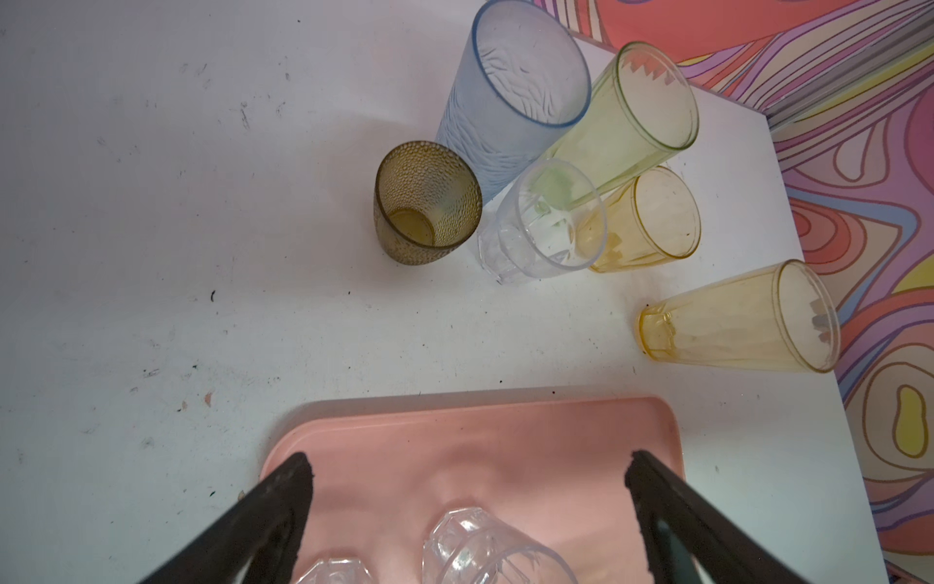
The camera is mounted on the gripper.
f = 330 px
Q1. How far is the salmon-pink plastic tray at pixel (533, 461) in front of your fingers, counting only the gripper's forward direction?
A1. 13.1 cm.

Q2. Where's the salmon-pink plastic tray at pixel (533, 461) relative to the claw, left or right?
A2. Right.

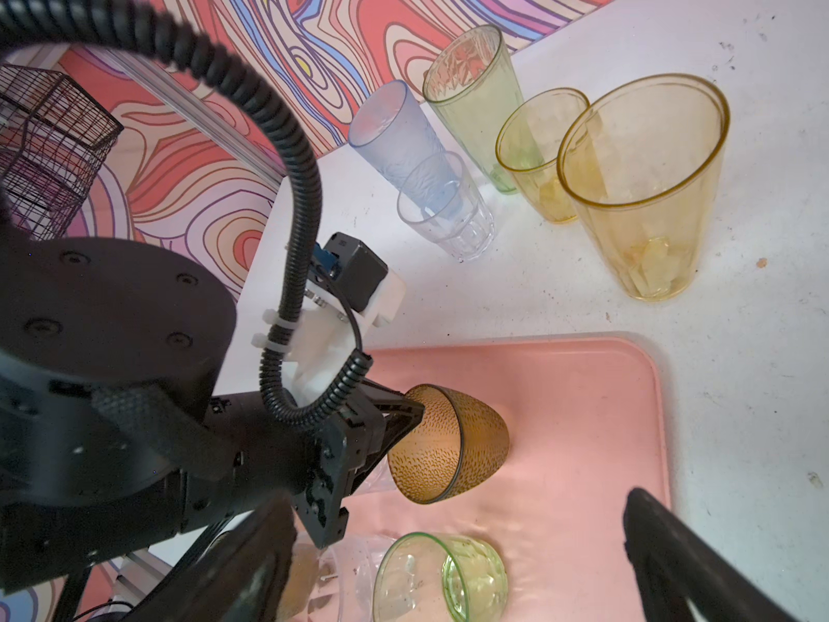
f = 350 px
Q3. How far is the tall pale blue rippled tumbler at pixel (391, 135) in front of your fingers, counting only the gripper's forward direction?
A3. 32.0 cm.

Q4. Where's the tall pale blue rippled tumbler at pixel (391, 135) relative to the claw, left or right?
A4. Left.

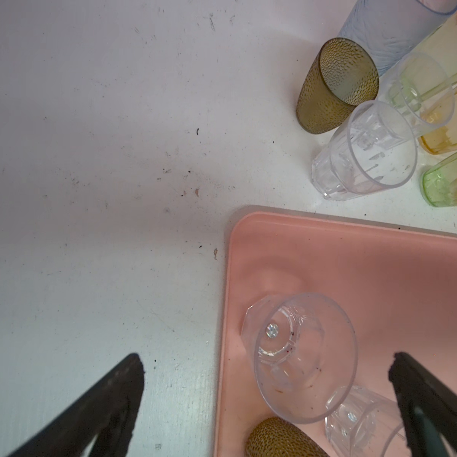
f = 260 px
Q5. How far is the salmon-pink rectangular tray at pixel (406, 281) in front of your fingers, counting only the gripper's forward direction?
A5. 20.8 cm.

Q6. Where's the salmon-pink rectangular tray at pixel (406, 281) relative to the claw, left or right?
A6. Right.

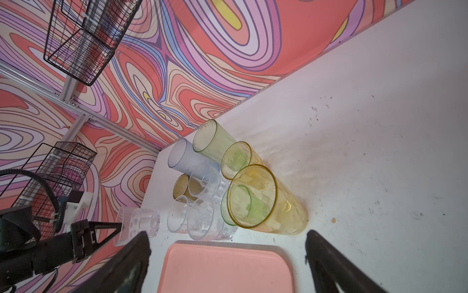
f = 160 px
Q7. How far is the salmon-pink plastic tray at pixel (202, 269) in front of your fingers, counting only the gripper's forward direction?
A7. 16.4 cm.

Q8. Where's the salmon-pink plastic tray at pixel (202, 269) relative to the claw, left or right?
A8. Left.

